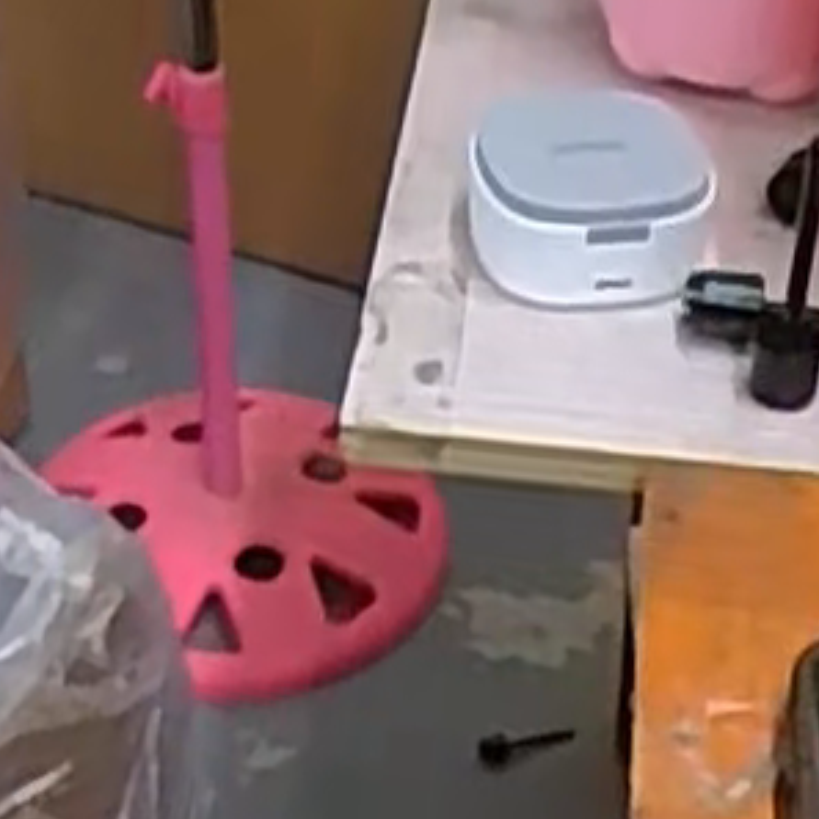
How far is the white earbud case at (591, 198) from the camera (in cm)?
47.7
